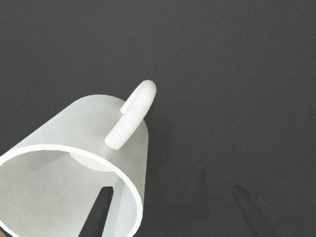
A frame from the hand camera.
### Give me the range from the camera to the surface at (93, 63). (Unit: mm) No need to be exact. Just the number.
145

### So how far away from us is the surface at (186, 186) in this picture, in mm? No need to be exact. Just the number.
200

### Which one's nearer, the surface at (105, 4) or the surface at (159, 159)?
surface at (105, 4)

### Could you estimate how far the mug at (76, 179) is from the camera, in mm? No need to be exact. Just the number.
163

### Q: distance between the surface at (31, 66) and the mug at (76, 179), in mm? No need to be exact. Just the number.
105

### Straight-line distance, the surface at (200, 27) to the surface at (186, 186), in mm? No need to be exact. Just the number.
161

### Where along the depth axis is the surface at (31, 66), counting from the camera, in mm? No need to be exact. Just the number.
145

